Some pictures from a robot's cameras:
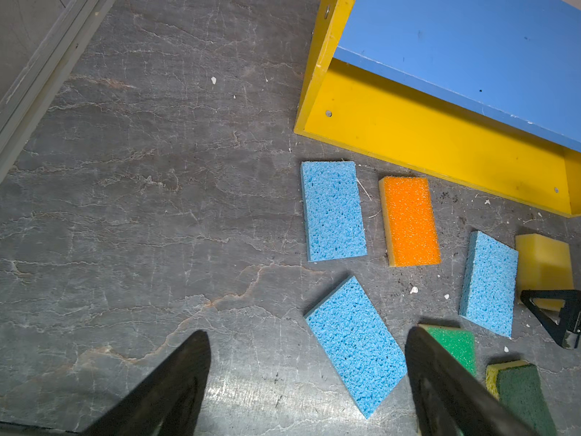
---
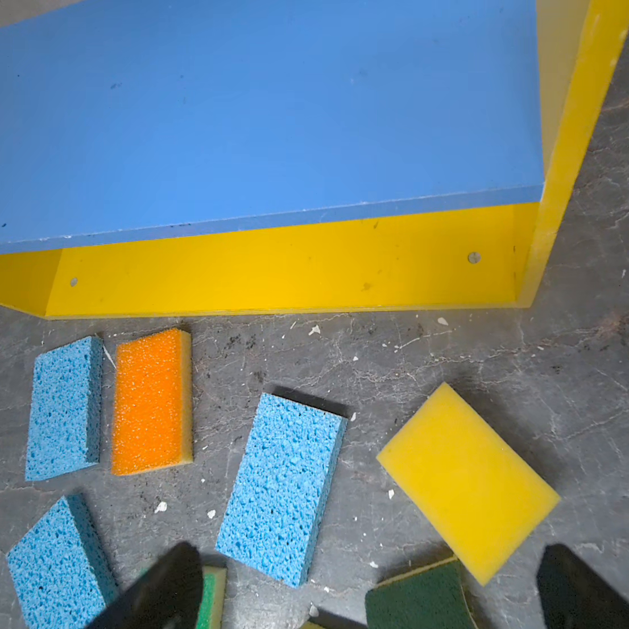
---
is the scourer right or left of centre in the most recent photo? Right
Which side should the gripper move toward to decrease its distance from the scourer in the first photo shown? Right
